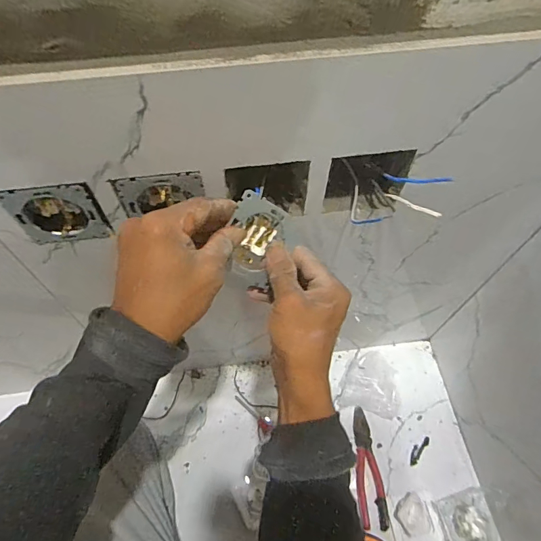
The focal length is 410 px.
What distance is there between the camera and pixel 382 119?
429 mm

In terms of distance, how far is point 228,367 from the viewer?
77.9 centimetres

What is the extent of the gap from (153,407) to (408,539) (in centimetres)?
48.3

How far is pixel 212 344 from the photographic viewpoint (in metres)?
0.780

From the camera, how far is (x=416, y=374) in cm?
79.2

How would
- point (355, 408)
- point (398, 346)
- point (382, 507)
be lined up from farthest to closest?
point (398, 346), point (355, 408), point (382, 507)

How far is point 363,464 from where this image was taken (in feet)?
2.263

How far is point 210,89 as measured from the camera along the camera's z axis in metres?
0.416

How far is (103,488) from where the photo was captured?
0.497m

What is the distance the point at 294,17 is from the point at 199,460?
66.7 cm

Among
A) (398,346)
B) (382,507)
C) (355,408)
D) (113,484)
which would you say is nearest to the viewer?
(113,484)

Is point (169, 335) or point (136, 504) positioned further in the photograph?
point (136, 504)

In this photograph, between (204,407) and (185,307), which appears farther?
(204,407)

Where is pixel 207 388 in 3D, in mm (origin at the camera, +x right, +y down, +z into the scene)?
(-120, 226, 761)

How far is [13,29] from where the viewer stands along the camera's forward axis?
0.838ft

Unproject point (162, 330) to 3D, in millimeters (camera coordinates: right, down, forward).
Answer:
(-77, 43, 289)

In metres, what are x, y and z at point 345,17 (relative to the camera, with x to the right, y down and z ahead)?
(0.047, -0.159, 0.279)

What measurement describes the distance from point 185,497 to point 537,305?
605mm

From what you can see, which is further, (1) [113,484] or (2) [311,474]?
(1) [113,484]

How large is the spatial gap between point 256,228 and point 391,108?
180 mm

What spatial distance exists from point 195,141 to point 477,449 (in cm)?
67.2

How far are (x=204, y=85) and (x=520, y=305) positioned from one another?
0.479 m

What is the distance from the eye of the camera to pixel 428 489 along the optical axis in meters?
0.672
